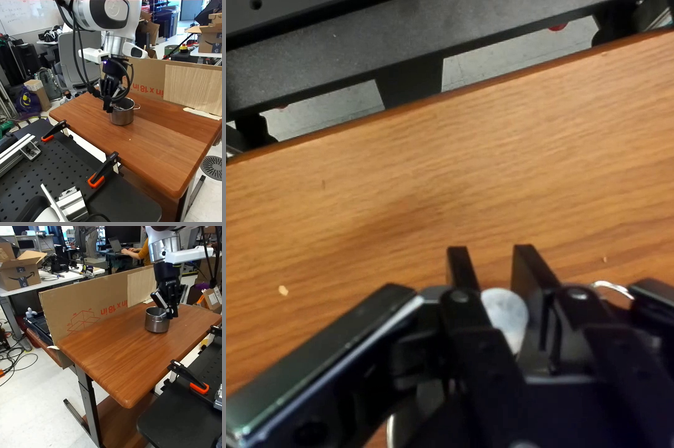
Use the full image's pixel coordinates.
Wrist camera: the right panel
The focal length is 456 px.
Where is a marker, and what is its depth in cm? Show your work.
Pixel: (507, 314)
Endpoints: (495, 287), (523, 343)
Size in pixels = √((523 − 495)² + (343 − 287)²) = 63 px
Physical size ≈ 2.0 cm
Depth = focal length × physical size ÷ size in pixels = 456 × 2.0 ÷ 63 = 14.5 cm
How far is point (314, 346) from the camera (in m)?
0.104
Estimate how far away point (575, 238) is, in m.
0.229
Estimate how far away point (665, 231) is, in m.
0.228
